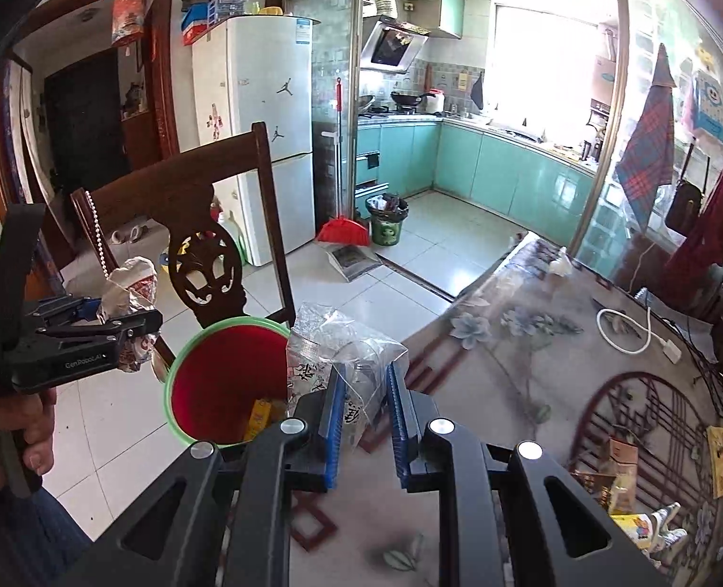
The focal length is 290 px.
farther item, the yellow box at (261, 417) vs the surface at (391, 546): yellow box at (261, 417)
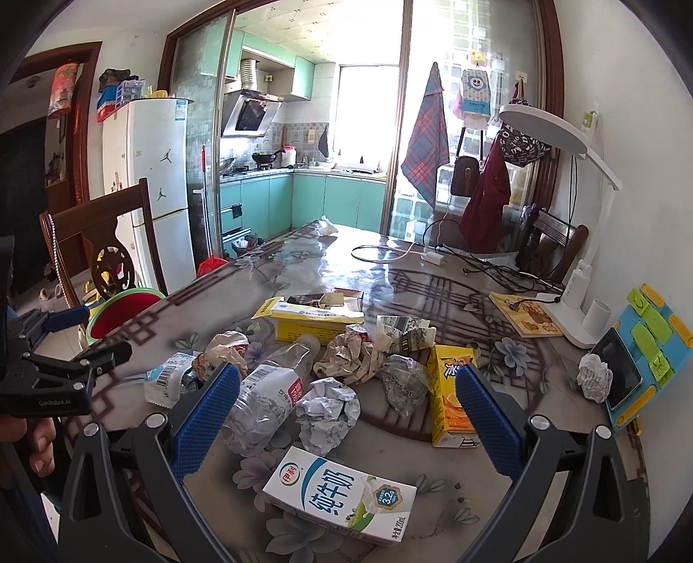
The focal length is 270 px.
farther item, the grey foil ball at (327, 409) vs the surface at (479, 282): surface at (479, 282)
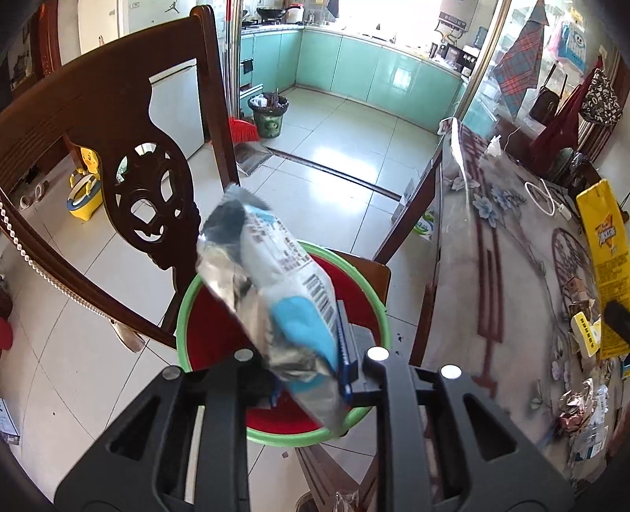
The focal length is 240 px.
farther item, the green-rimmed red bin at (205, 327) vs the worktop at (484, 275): green-rimmed red bin
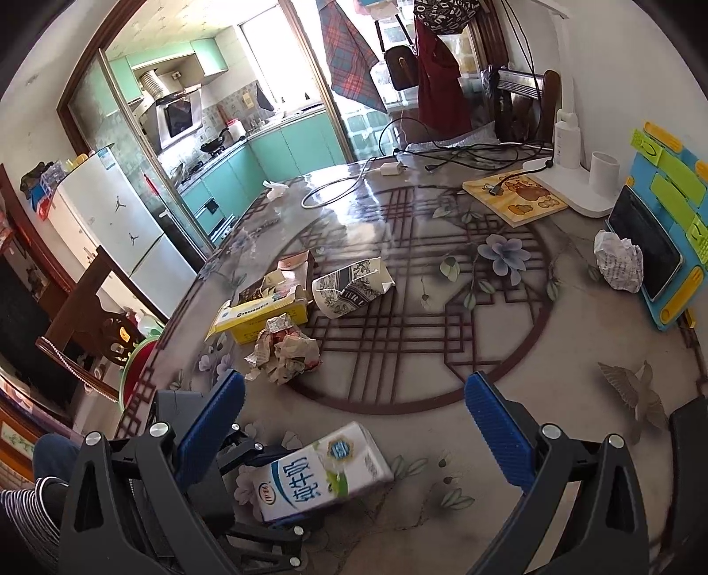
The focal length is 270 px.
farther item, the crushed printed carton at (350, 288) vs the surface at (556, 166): surface at (556, 166)
